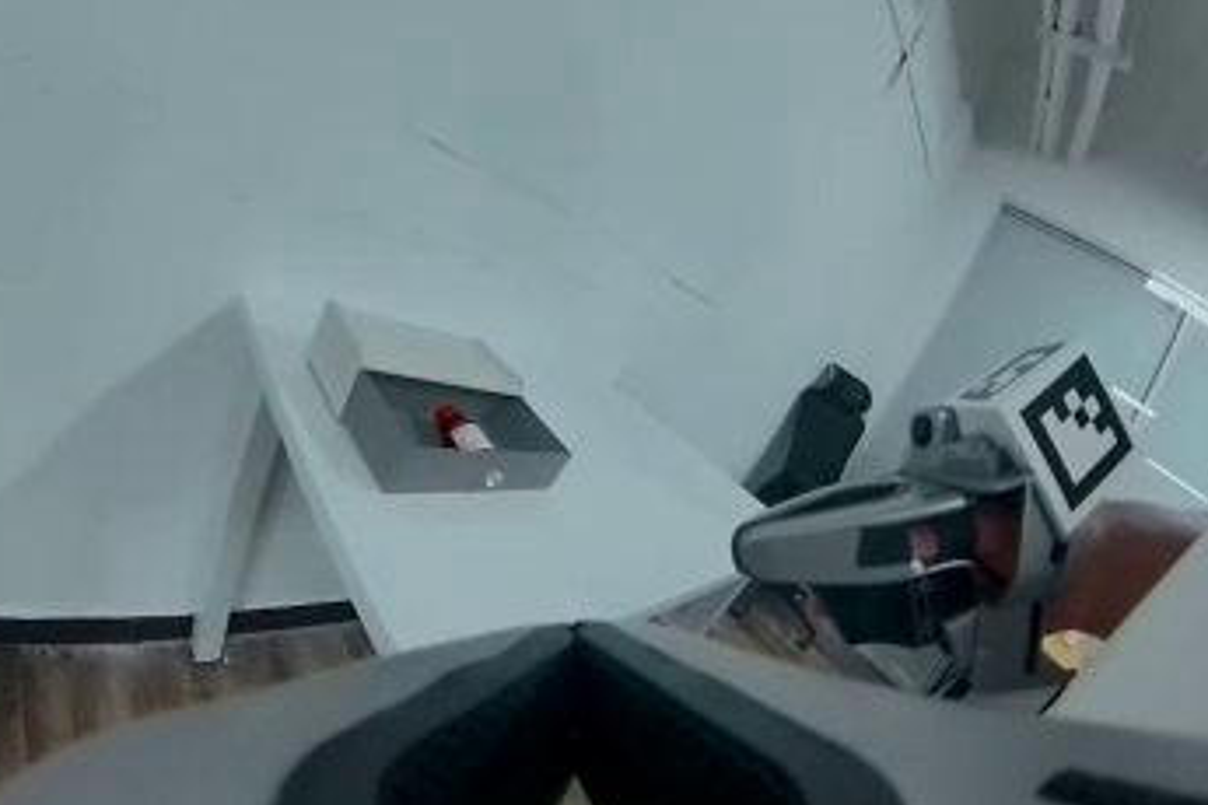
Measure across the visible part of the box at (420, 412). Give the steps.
Real span ≈ 27.4 cm
Edge pixels: (321, 386), (568, 452)
Span in the image = √((568 - 321)² + (452 - 386)²) = 256 px
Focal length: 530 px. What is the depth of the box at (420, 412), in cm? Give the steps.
Distance = focal length · real span / span in the image = 530 · 27.4 / 256 = 56.7 cm
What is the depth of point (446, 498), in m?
0.464
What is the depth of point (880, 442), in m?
2.417
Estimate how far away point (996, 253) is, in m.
2.181
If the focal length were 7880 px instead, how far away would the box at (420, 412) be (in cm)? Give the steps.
Distance = focal length · real span / span in the image = 7880 · 27.4 / 256 = 843.4 cm
